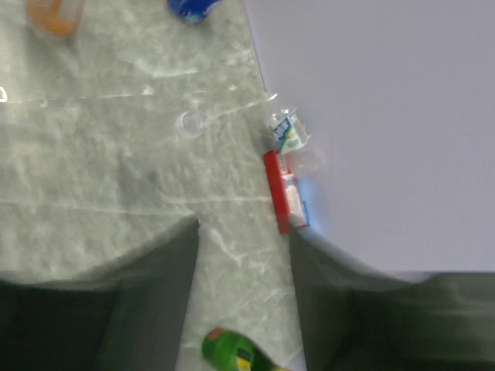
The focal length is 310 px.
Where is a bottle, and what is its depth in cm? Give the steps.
Location: (57, 17)
Edge pixels: (29, 18), (80, 18)
Size in pixels = 80 − 29 = 51 px
True size ≈ 6.7 cm
Depth = focal length × true size / size in pixels = 310 × 6.7 / 51 = 40.7 cm
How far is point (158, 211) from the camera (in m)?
0.52
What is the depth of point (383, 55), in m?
0.52
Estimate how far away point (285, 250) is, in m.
0.69
